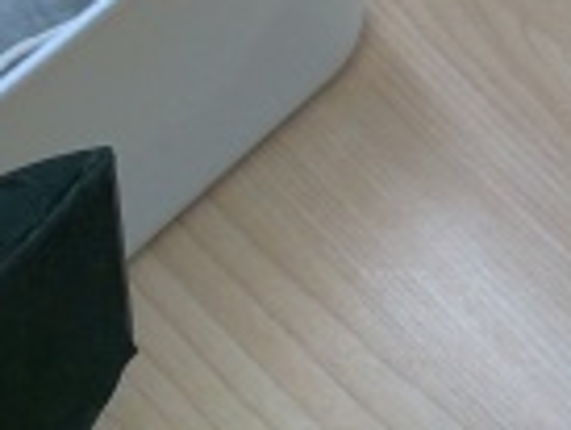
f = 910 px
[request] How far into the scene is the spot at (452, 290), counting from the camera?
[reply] about 23.4 centimetres
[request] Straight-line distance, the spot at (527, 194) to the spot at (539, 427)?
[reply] about 6.2 centimetres
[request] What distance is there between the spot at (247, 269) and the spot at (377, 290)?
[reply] about 3.6 centimetres
